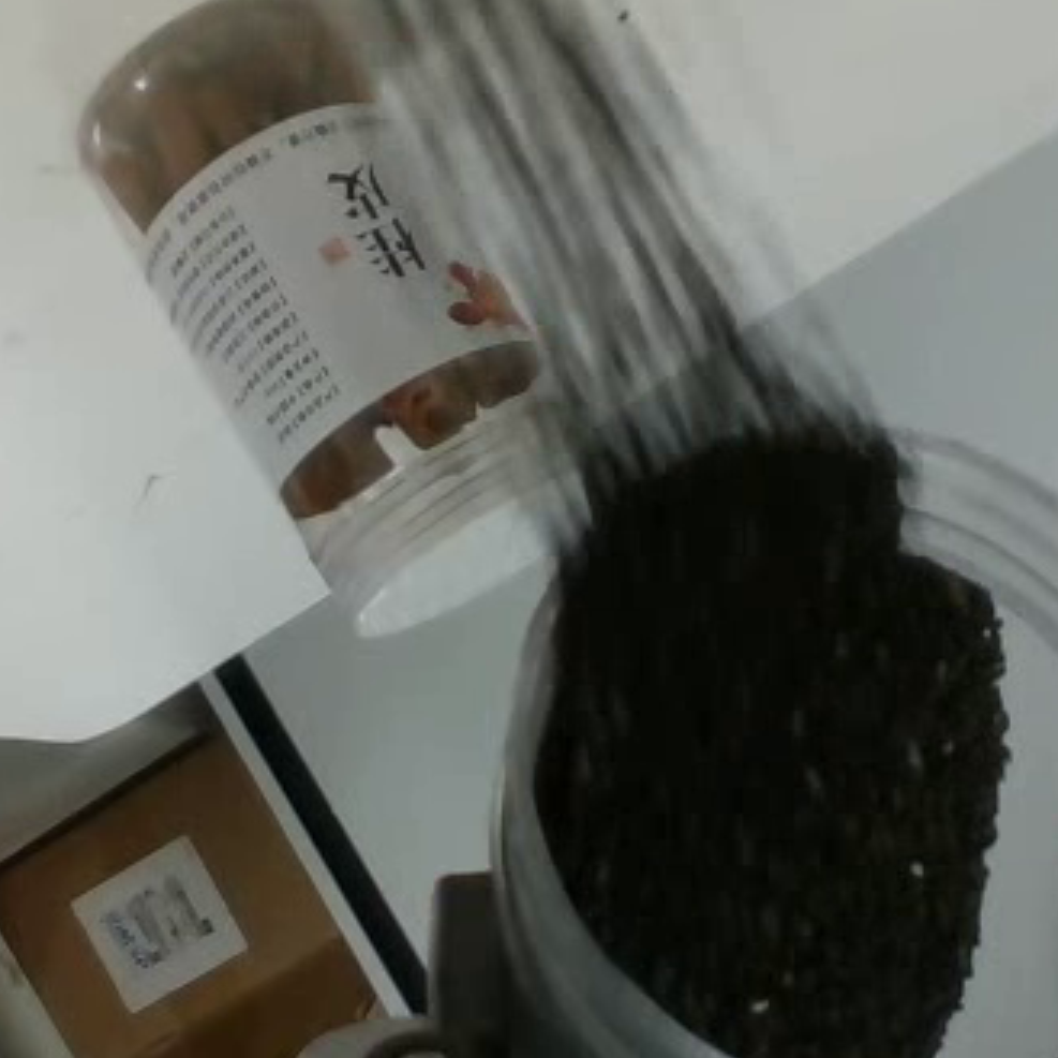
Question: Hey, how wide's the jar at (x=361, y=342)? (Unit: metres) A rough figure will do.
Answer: Approximately 0.06 metres.

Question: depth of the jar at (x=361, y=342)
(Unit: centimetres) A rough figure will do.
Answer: Approximately 37 centimetres.

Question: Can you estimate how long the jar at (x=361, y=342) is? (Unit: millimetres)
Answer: Approximately 127 millimetres.

